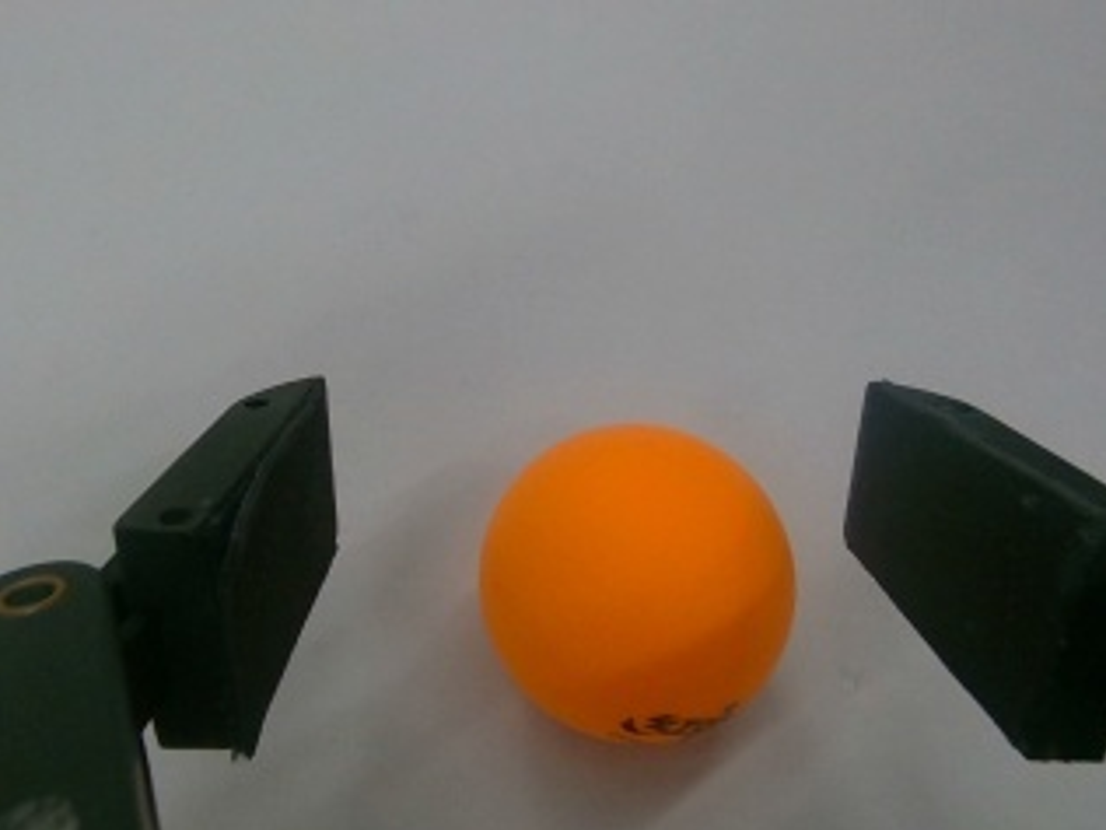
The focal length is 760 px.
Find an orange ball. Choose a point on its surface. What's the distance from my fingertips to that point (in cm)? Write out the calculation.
Where the fingertips would meet: at (582, 434), depth ≈ 11.2 cm
Orange ball: at (635, 583), depth ≈ 8.4 cm
Ahead = object depth - fingertip depth = 8.4 - 11.2 = -2.8 cm
Right of the fingertips ≈ 0.3 cm
Down from the fingertips ≈ 1.6 cm
Total distance = sqrt(ahead^2 + right^2 + down^2) = sqrt((-2.8)^2 + 0.3^2 + 1.6^2) = 3.2 cm
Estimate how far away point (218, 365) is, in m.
0.139
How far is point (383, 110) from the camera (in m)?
0.182
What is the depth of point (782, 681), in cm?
11.3
